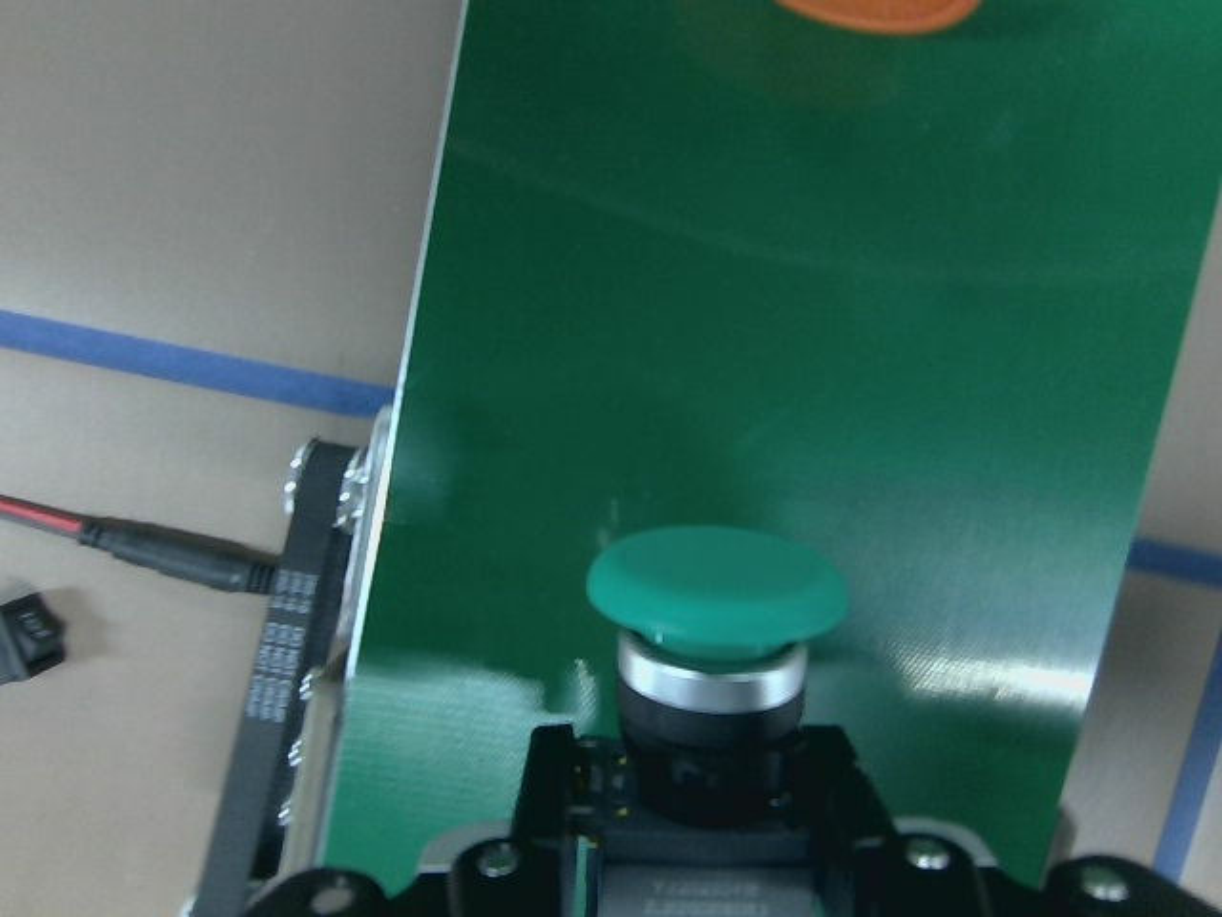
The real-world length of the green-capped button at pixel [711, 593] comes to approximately 4.6 cm.
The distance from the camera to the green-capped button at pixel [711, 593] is 14.3 cm.
